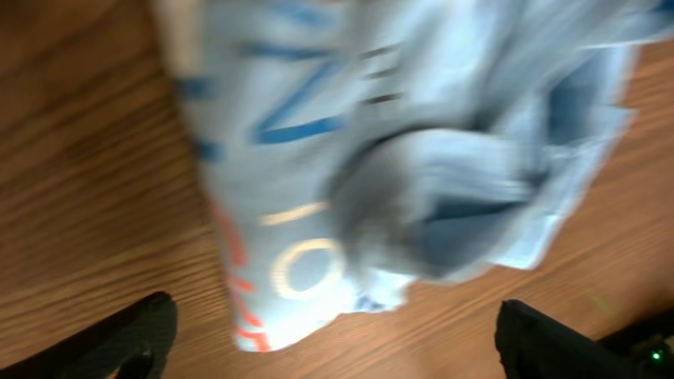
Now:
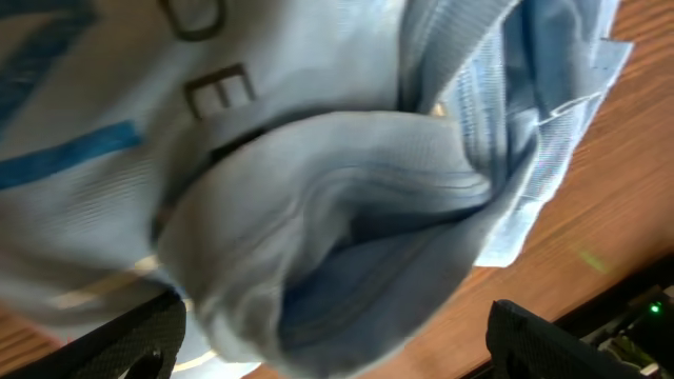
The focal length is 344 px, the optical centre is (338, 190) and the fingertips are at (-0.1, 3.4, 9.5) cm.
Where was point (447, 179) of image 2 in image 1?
[499, 180]
